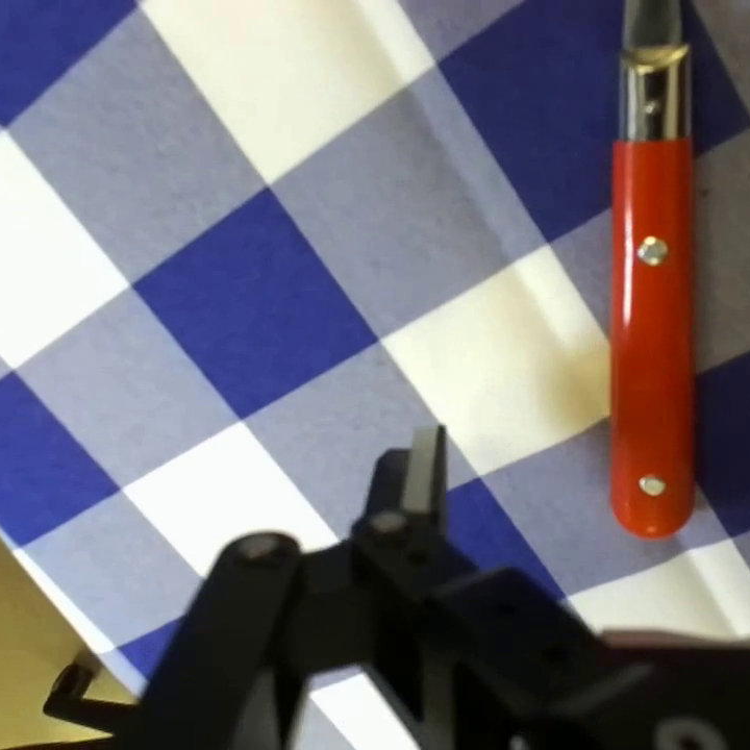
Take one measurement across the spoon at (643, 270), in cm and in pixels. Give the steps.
True size ≈ 1.6 cm
Endpoints: (611, 270), (694, 270)
Apparent size = 694 − 611 = 83 px
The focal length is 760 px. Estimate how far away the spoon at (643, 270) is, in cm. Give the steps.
Distance from the camera = focal length × true size ÷ apparent size = 760 × 1.6 ÷ 83 = 14.7 cm
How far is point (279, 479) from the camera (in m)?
0.199
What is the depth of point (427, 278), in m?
0.167
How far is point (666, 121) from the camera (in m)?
0.136
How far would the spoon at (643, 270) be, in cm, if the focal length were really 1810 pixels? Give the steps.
Distance from the camera = focal length × true size ÷ apparent size = 1810 × 1.6 ÷ 83 = 34.9 cm
